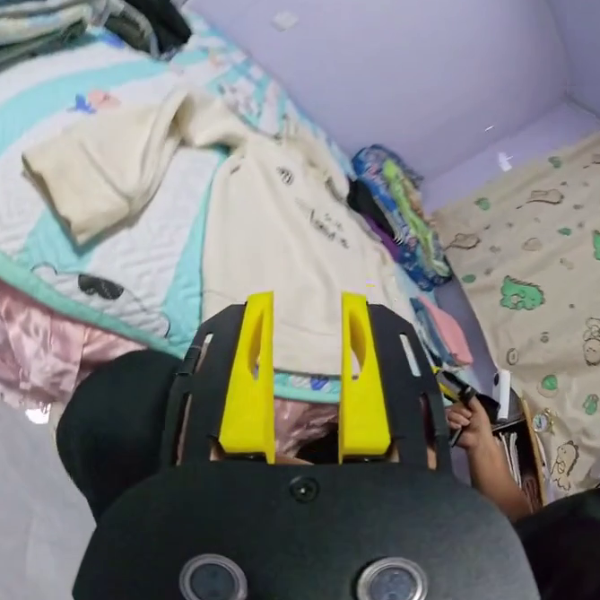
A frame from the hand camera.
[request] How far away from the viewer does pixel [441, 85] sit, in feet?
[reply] 4.8 ft.
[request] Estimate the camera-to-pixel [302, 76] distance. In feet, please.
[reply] 4.8 ft.
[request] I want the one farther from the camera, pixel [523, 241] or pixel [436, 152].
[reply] Pixel [436, 152].
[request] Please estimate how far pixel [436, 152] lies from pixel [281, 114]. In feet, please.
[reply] 5.7 ft.
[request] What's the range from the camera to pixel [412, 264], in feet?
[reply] 5.2 ft.
